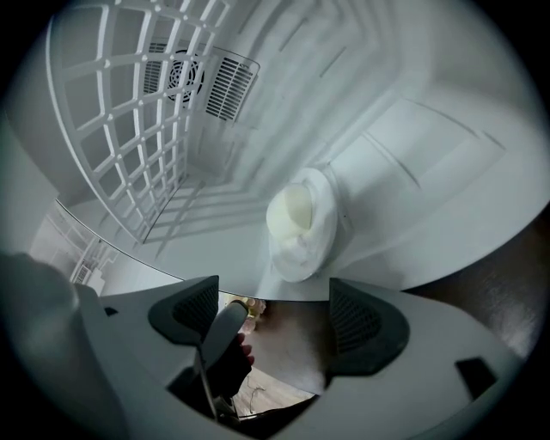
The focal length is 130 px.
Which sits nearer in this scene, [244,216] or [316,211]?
[316,211]

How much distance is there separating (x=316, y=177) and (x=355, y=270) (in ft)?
0.397

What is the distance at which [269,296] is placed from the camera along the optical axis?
7.22 inches

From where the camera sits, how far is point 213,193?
252mm

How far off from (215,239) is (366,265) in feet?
0.712

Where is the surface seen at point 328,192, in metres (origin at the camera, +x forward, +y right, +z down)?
(0.139, 0.062, -0.029)

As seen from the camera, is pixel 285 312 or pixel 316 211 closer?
pixel 316 211

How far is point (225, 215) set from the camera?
0.802 ft

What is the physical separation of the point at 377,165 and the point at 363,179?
0.065 ft

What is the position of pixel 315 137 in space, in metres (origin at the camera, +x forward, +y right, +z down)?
(0.179, 0.065, -0.124)

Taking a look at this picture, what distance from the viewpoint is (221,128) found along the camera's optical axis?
0.600ft

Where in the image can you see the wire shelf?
(129, 129)

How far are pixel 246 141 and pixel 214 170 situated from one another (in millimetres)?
99

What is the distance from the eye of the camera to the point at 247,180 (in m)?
0.264

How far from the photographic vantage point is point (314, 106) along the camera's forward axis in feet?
0.472

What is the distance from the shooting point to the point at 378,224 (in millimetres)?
87

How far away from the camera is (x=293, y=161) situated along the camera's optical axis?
0.218 metres

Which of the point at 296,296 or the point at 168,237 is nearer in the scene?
the point at 296,296
